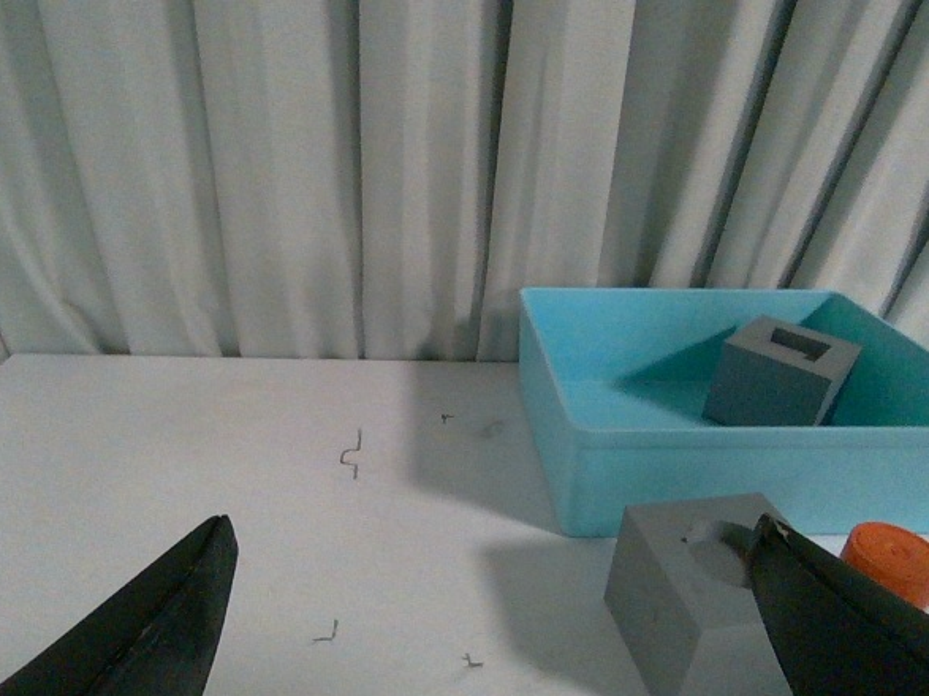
Suppose the gray cube at (681, 601) was accidentally set down in the orange cylinder at (885, 552)'s spot. To return it, should it go left or right in this view? left
If this shot were displayed unmirrored, unlike a selfie preview, is the orange cylinder at (885, 552) on the left or right of the gray cube at (681, 601)? right
